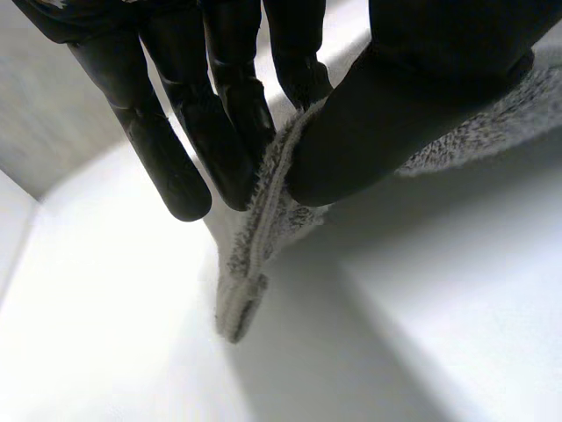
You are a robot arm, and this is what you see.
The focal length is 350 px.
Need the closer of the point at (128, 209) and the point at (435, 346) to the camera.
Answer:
point at (435, 346)
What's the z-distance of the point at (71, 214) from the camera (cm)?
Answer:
55.1
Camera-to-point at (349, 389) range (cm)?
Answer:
20.7
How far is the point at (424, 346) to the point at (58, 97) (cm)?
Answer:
70.2
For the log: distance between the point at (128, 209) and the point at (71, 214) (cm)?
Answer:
13.9
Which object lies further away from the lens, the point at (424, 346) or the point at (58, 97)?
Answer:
point at (58, 97)
